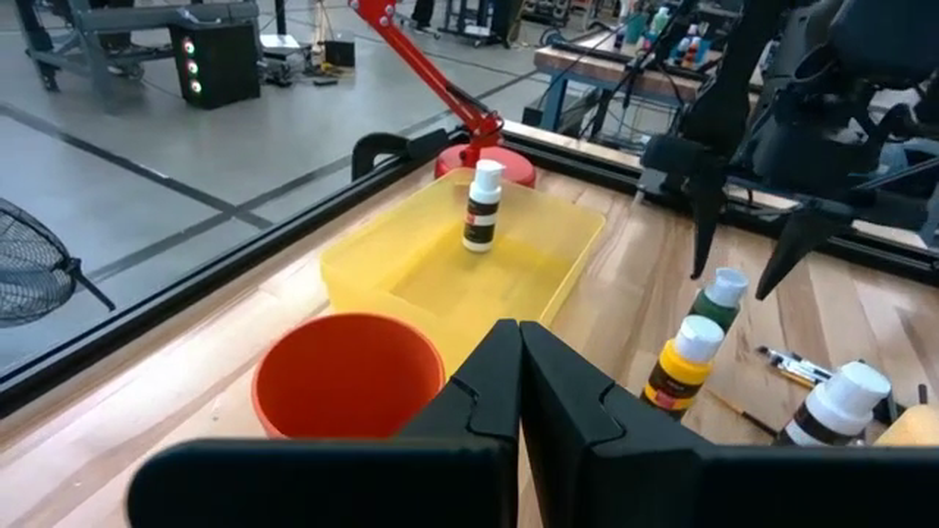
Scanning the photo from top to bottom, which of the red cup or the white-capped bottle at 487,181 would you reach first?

the white-capped bottle

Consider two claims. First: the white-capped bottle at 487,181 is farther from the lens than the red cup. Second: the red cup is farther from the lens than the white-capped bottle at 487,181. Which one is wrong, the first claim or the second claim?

the second claim

